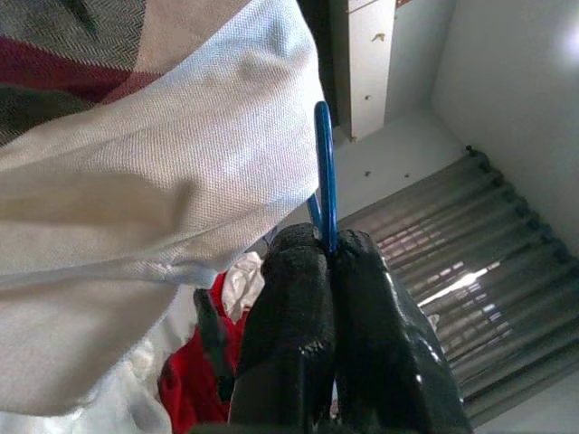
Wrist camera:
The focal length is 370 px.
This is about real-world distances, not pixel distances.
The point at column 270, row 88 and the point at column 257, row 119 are 1.1 centimetres apart.
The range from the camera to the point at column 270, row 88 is 10.8 centimetres.
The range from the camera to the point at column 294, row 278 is 6.9 centimetres.
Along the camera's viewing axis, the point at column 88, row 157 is 9.0 centimetres out.
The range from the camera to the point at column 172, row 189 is 9.4 centimetres.
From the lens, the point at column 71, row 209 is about 9.7 centimetres away.
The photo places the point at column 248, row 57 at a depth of 10.9 centimetres.
